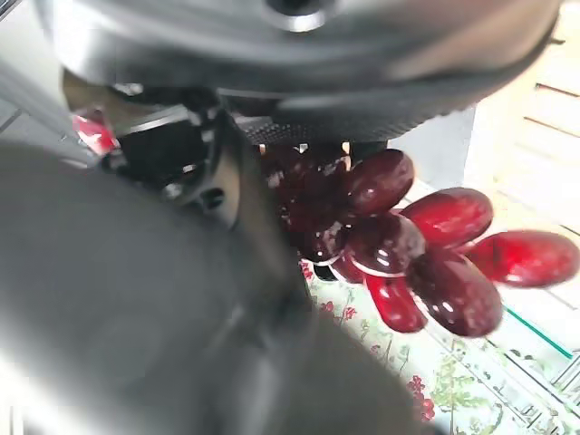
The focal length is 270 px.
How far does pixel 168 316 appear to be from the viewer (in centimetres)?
4.8

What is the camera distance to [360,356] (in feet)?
0.225

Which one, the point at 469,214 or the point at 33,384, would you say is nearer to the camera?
the point at 33,384

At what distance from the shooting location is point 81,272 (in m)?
0.047

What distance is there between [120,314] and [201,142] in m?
0.033

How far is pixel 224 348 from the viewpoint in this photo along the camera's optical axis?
0.052m

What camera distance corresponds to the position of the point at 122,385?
0.044 m

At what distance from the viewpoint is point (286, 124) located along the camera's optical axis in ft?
0.210

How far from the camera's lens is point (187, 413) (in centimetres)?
4.7

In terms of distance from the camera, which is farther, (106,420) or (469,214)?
(469,214)

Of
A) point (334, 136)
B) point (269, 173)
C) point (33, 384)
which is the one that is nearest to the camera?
point (33, 384)

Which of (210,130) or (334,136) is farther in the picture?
(334,136)

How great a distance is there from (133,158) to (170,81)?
17 millimetres

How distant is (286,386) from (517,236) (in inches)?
3.61

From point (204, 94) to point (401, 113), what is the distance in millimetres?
39

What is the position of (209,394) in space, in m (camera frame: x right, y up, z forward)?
(-0.014, -0.031, 0.049)

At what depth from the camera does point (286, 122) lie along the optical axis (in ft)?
0.205

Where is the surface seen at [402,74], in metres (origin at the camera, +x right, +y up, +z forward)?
(0.019, 0.025, 0.045)

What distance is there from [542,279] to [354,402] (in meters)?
0.072

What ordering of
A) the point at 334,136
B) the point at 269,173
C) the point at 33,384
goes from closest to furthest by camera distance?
the point at 33,384 < the point at 334,136 < the point at 269,173

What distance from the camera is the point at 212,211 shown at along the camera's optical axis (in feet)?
0.181

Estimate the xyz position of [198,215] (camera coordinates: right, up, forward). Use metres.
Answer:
(-0.018, 0.002, 0.054)

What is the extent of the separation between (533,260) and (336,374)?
0.074 meters
